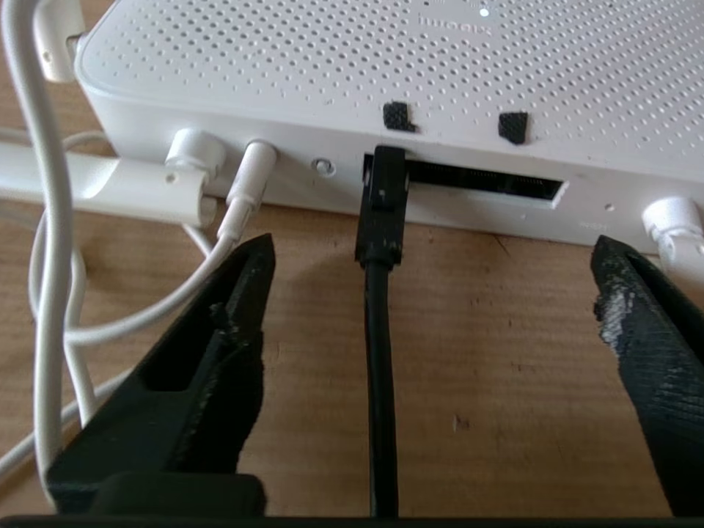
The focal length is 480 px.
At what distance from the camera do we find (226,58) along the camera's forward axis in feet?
0.438

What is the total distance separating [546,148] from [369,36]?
0.204 ft

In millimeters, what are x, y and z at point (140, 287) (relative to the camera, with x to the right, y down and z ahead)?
(-57, 7, 134)

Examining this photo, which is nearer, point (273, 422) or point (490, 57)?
point (273, 422)

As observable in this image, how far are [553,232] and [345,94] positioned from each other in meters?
0.075

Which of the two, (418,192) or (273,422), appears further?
(418,192)

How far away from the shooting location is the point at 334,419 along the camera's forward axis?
11.6 cm

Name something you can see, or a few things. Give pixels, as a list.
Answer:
- black ethernet cable (379,345)

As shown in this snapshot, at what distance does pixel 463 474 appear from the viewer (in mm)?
111

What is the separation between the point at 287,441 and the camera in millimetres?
113

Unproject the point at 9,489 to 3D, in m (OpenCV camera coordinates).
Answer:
(-0.073, 0.048, 0.107)

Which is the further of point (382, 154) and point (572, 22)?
point (572, 22)

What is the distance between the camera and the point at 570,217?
0.451ft

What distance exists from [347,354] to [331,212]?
0.048 m

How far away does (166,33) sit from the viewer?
0.454 ft

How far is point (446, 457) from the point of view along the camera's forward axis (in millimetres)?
113

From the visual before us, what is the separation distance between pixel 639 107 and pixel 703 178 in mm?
28

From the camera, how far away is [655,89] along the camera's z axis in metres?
0.136
